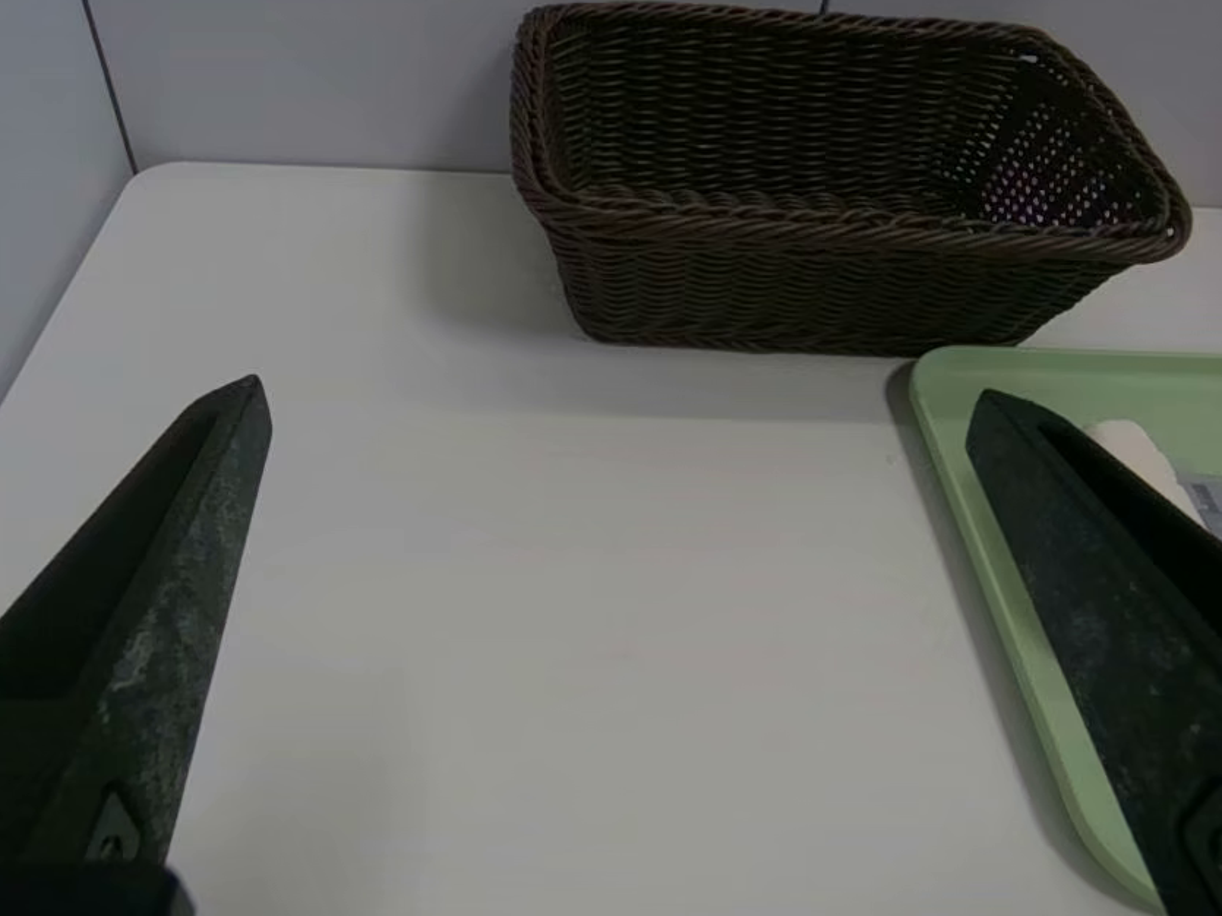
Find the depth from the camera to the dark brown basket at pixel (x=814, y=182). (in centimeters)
Roughly 56.2 centimeters.

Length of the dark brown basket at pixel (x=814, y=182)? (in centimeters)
Roughly 29.4 centimeters.

